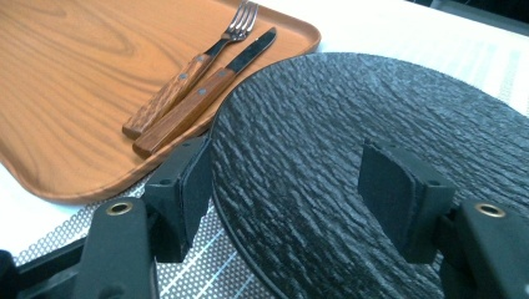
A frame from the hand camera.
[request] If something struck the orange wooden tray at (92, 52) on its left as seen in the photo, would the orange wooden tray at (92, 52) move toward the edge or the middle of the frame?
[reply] The middle
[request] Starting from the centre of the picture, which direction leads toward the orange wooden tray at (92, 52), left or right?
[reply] Left
